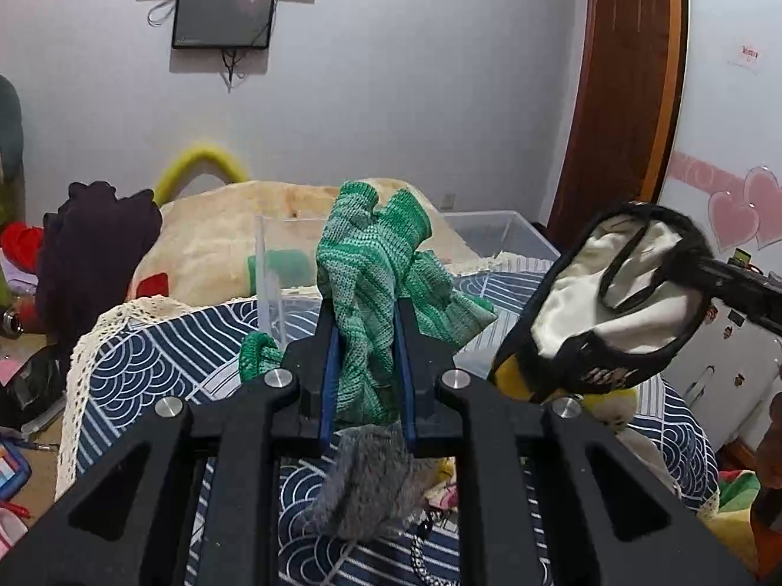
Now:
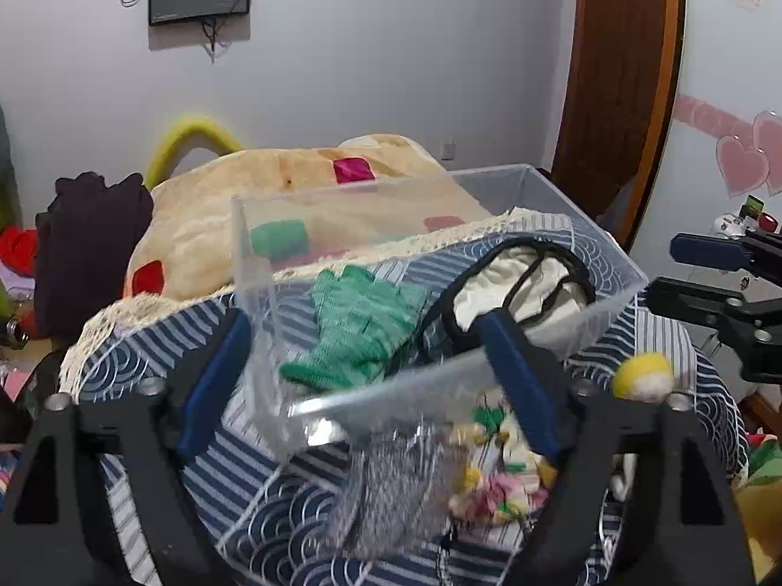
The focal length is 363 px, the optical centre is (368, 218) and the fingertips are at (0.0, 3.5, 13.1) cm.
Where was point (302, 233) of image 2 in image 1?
[303, 261]
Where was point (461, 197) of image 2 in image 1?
[453, 240]
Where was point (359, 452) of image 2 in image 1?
[349, 438]
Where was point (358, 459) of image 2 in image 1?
[348, 444]
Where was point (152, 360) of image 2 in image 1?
[164, 352]
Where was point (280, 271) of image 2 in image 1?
[287, 289]
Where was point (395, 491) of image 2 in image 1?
[379, 472]
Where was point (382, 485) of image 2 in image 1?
[368, 466]
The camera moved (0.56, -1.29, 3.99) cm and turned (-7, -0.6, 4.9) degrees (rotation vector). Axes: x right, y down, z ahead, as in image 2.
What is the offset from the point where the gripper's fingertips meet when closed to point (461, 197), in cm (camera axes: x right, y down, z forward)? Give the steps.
Match in image 1: (453, 240)
Lens distortion: small
Without the rotation = (453, 240) rotated by (7, 0.6, -4.9) degrees = (457, 188)
Disparity in y = 188 − 197 = -9 px, too small to triangulate
Depth by eye ≈ 30.0 cm
Right of the camera = (x − centre x) × depth / focal length = (461 − 368) × 30.0 / 363 = 7.7 cm
Down from the camera = (y − centre y) × depth / focal length = (197 − 218) × 30.0 / 363 = -1.7 cm
From the fingertips = (right, down, depth) − fingertips = (7.7, -1.7, 30.0) − (0.0, 3.5, 13.1) = (7.7, -5.2, 16.9) cm
Between the fingers? no
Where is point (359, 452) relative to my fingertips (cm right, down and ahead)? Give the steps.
Match in image 1: (349, 438)
Lens distortion: too large to triangulate
Depth by eye ≈ 15.4 cm
Right of the camera ≈ -0.5 cm
Down from the camera ≈ 11.7 cm
From the fingertips = (right, down, depth) − fingertips = (-0.5, 11.7, 15.4) − (0.0, 3.5, 13.1) = (-0.5, 8.2, 2.3) cm
Between the fingers? no
